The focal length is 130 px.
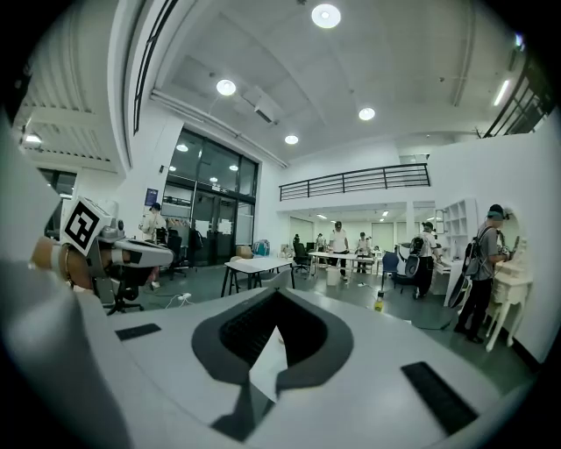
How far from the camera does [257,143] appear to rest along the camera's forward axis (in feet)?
17.877

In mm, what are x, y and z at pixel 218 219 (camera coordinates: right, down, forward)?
(-2229, -128, 4689)

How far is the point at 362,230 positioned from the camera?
24.944 feet

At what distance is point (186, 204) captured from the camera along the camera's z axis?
3785mm

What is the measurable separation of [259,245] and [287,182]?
3.745m

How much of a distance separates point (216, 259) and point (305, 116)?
6428 millimetres

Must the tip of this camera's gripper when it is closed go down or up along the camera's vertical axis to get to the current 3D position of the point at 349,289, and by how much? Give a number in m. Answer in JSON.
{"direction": "down", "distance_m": 1.527}

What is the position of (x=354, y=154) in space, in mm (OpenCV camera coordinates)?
(3137, -2823, 4681)

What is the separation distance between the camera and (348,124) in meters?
4.278

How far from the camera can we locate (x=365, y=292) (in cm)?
248.8

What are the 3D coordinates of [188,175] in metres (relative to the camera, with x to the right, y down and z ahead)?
(-3.019, -1.595, 3.834)

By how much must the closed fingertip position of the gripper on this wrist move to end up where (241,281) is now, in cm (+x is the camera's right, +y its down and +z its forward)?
(-58.3, 87.1, 186.6)

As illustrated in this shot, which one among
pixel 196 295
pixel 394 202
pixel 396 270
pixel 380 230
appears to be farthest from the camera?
pixel 380 230

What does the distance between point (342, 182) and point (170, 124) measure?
646.3 centimetres

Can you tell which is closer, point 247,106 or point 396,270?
point 396,270

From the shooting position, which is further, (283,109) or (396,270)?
(283,109)

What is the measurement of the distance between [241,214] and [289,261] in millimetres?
3703

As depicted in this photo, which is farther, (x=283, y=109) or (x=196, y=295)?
(x=283, y=109)

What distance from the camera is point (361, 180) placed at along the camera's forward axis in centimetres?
439.0

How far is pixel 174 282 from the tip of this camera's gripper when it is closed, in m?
3.628

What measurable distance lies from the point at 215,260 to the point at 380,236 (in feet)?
29.442

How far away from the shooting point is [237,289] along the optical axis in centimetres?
183.4

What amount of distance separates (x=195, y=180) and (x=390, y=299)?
6268 mm

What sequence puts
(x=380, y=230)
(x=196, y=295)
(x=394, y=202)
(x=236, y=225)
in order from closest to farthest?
1. (x=196, y=295)
2. (x=394, y=202)
3. (x=236, y=225)
4. (x=380, y=230)

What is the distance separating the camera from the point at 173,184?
344.2 cm

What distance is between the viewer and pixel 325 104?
3.683 m

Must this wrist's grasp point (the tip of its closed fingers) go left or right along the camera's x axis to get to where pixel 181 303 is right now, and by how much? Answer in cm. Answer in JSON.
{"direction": "left", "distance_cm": 161.5}
